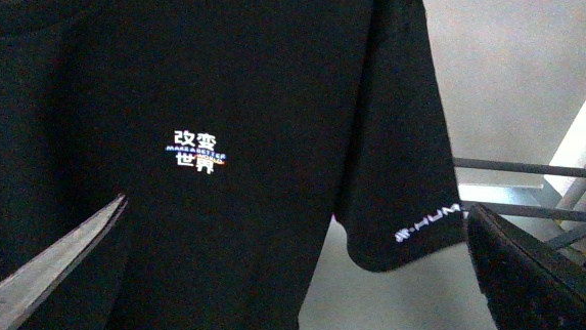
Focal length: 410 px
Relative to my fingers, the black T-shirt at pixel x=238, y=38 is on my left.
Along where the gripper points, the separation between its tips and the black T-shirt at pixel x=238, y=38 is 18.6 centimetres.
